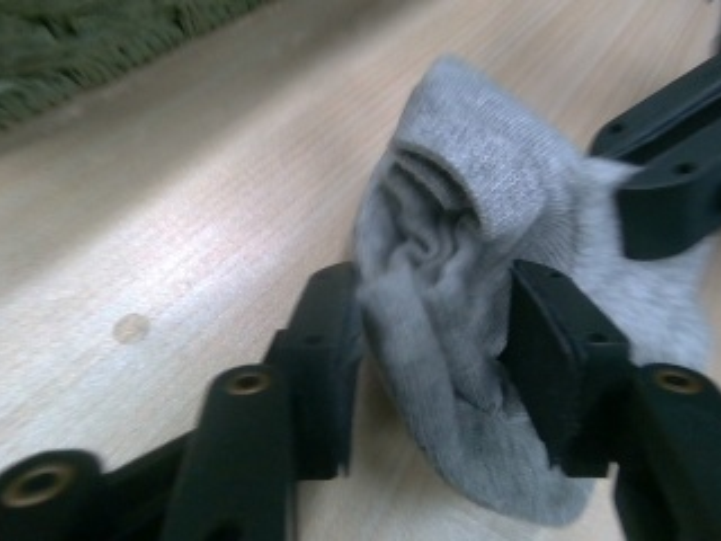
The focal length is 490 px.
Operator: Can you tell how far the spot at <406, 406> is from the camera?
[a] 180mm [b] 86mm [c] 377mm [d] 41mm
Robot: b
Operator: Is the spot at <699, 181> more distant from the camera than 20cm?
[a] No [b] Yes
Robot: a
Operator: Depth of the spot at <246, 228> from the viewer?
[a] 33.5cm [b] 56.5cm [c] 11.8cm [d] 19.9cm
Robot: c
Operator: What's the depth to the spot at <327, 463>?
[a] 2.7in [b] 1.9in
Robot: a
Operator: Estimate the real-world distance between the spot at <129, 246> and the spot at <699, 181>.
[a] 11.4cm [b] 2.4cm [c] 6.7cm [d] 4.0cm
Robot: a
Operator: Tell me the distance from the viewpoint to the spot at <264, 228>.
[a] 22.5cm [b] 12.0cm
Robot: b
